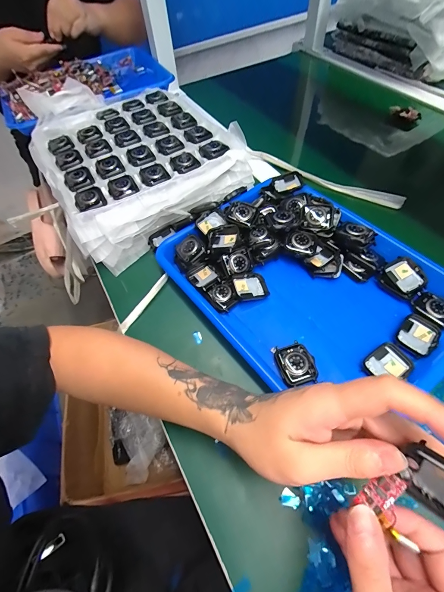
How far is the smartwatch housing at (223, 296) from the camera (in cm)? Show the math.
Endpoints: (214, 284), (227, 311)
Real size ~ 3.8 cm
Apparent size = sqrt((227 - 214)**2 + (311 - 284)**2) = 30 px
Focal length ~ 290 px
Distance = focal length * real size / apparent size = 290 * 3.8 / 30 = 36.7 cm
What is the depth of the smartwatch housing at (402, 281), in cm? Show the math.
Endpoints: (386, 263), (416, 294)
Real size ~ 5.2 cm
Apparent size = sqrt((416 - 386)**2 + (294 - 263)**2) = 43 px
Distance = focal length * real size / apparent size = 290 * 5.2 / 43 = 35.1 cm
